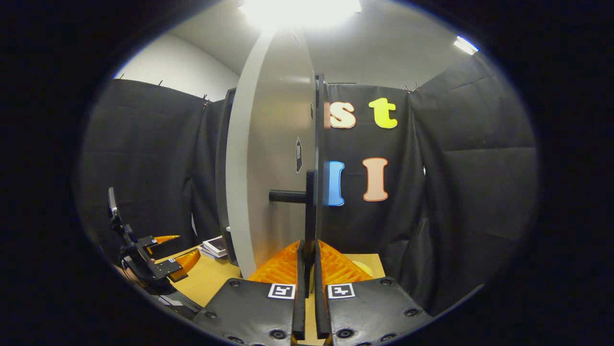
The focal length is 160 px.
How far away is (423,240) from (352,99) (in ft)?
3.644

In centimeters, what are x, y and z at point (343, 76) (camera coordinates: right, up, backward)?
(30.2, 96.1, -102.2)

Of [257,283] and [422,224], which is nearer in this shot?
[257,283]

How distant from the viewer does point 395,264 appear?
28.23 inches

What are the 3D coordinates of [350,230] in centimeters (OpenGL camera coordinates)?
(25.3, -36.7, -84.2)

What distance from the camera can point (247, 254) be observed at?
92mm

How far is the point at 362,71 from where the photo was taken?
3.153 ft

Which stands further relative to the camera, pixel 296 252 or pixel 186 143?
pixel 186 143

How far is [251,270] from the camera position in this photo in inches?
3.60

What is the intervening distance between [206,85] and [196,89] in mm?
171

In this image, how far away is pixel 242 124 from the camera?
3.40 inches

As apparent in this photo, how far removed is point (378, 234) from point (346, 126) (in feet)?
2.567

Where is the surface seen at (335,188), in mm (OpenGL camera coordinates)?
(148, -74, -834)

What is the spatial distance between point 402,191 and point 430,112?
1.882ft

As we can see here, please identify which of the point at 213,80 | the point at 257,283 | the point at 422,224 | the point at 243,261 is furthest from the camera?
the point at 213,80

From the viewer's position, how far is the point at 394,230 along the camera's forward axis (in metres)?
0.782

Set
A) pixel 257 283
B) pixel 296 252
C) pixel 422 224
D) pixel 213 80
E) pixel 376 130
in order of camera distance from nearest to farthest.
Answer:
pixel 257 283 < pixel 296 252 < pixel 422 224 < pixel 376 130 < pixel 213 80

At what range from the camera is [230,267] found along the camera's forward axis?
1.254 ft

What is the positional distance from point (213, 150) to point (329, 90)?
37.10 inches

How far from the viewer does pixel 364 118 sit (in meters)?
0.868

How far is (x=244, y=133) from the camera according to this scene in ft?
0.286

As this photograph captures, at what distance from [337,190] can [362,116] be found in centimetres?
55.7

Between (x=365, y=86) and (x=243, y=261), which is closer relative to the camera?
(x=243, y=261)
